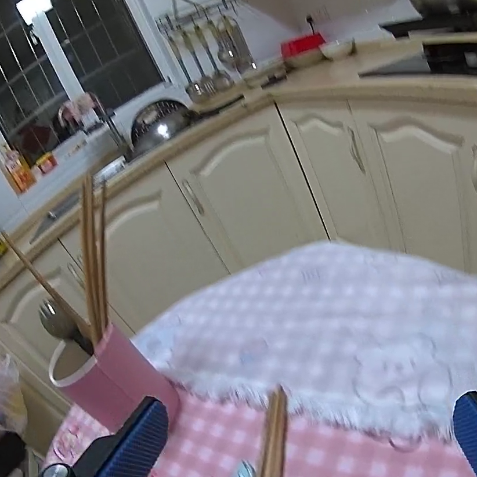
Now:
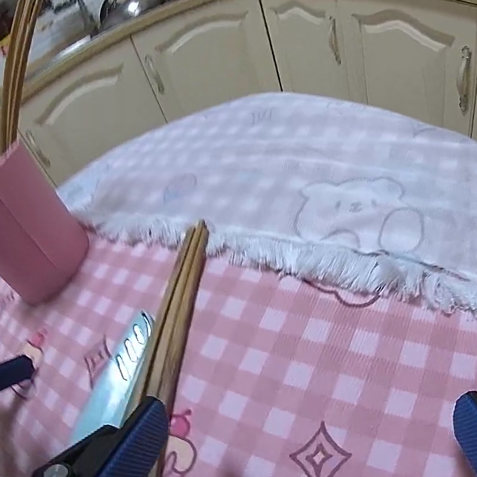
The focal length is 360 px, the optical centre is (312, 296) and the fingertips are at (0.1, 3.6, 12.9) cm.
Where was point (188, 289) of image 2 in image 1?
[279, 444]
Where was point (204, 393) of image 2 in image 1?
out of view
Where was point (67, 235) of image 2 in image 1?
[161, 394]
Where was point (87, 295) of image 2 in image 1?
[189, 444]
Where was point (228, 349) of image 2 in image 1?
out of view
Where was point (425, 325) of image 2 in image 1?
[454, 458]
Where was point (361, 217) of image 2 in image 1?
[403, 376]
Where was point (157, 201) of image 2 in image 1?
[235, 363]
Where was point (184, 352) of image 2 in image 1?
out of view
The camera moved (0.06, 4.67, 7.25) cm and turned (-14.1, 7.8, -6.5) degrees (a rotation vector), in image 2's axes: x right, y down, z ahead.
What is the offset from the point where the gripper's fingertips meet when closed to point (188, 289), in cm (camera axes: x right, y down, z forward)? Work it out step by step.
Same point in image 1: (279, 444)
Lens distortion: too large to triangulate
Estimated depth ≈ 19.8 cm
Right of the camera ≈ -7.1 cm
Down from the camera ≈ -0.4 cm
From the fingertips = (right, down, depth) - fingertips = (-7.1, -0.4, 19.8) - (0.1, 3.6, 12.9) = (-7.2, -4.0, 6.9) cm
If I closed now, would that point be between the fingertips? no
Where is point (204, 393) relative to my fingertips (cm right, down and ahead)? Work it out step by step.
Same point in image 1: out of view, so can't triangulate
Estimated depth ≈ 16.6 cm
Right of the camera ≈ -5.3 cm
Down from the camera ≈ 4.8 cm
From the fingertips = (right, down, depth) - fingertips = (-5.3, 4.8, 16.6) - (0.1, 3.6, 12.9) = (-5.4, 1.2, 3.7) cm
If I closed now, would that point be between the fingertips? no
